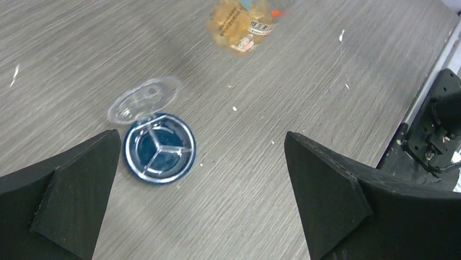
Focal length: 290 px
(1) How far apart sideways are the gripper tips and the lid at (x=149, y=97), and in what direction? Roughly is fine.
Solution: 6 centimetres left
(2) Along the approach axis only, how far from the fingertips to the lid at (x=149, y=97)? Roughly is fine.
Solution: 12 centimetres
